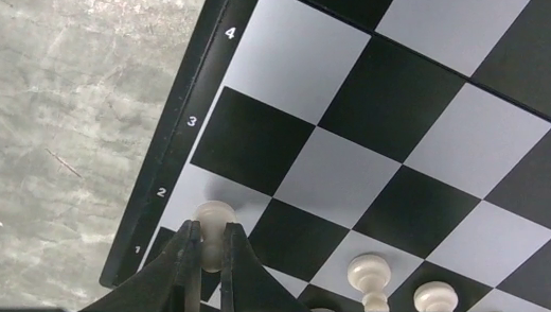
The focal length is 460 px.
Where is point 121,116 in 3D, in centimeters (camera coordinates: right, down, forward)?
(-5.7, -1.5, 16.5)

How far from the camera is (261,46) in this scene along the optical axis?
0.440ft

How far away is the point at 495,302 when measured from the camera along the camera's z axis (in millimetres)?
188

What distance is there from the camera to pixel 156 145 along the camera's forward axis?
6.07 inches

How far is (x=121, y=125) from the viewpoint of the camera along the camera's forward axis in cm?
16.7

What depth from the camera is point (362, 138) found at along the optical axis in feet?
0.491

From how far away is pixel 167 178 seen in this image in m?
0.160

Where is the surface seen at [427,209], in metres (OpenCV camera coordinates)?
(0.052, 0.019, 0.164)

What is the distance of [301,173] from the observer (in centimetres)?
15.7

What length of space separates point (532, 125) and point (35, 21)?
0.528 ft

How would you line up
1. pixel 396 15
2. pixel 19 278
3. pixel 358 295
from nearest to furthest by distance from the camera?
pixel 396 15, pixel 358 295, pixel 19 278

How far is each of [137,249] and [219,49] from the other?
89mm

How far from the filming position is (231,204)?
16.5 cm

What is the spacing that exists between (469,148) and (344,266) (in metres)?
0.064

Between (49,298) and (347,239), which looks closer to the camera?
(347,239)

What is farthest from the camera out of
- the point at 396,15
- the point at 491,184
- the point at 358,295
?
the point at 358,295

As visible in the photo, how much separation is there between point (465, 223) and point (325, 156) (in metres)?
0.057

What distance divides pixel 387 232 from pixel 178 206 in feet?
0.251

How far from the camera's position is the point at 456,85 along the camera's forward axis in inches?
5.51

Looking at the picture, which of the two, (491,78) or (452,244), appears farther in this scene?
(452,244)

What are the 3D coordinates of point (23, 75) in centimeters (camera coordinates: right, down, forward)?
(-9.0, -2.9, 15.7)

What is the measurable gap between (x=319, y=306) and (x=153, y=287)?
12.0 cm

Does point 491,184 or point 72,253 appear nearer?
point 491,184
